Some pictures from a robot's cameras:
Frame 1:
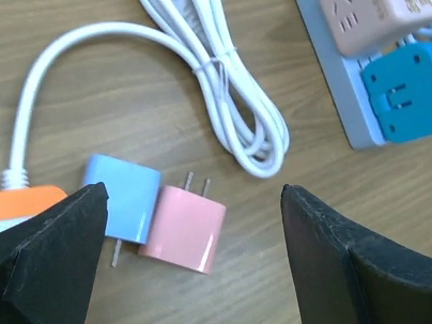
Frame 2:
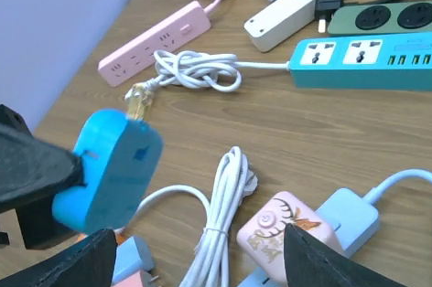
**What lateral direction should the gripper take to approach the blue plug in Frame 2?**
left

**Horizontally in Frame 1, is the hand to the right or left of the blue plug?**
left

